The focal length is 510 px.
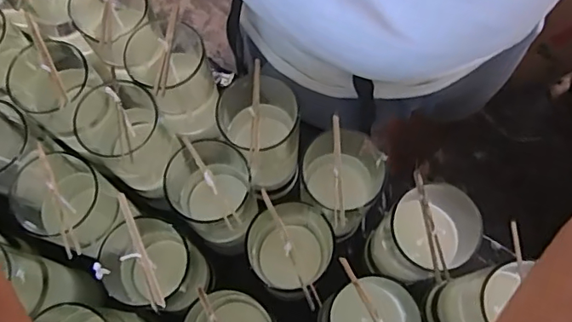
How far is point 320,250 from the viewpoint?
0.469 metres

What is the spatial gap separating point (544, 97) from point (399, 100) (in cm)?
112.2

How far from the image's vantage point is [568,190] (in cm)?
141.3

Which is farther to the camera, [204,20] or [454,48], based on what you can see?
[204,20]

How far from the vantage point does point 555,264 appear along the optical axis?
0.858 feet

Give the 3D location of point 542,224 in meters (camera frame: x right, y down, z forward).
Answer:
(0.697, 0.172, 1.395)

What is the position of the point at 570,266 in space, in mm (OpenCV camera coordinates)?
(137, 51, 247)

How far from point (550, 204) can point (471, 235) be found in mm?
1181

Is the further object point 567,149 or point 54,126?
point 567,149

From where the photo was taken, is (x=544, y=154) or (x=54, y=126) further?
(x=544, y=154)

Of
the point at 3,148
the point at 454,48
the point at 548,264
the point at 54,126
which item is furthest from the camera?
the point at 3,148

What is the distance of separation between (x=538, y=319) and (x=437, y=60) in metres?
0.212

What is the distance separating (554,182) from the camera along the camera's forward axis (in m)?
1.428

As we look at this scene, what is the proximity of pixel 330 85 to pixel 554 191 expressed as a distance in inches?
43.93

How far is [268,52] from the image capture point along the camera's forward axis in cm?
55.7

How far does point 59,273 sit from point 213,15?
1.246 meters

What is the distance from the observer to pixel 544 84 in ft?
5.012

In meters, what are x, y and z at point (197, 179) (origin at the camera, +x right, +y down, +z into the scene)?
(-0.086, 0.018, 0.494)

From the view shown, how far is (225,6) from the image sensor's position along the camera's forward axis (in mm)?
1589

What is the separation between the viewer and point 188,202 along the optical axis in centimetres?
48.9

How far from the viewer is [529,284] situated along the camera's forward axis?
269 mm

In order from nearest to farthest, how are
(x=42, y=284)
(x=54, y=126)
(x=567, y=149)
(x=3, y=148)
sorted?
(x=42, y=284)
(x=54, y=126)
(x=3, y=148)
(x=567, y=149)

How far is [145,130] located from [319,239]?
0.200 metres
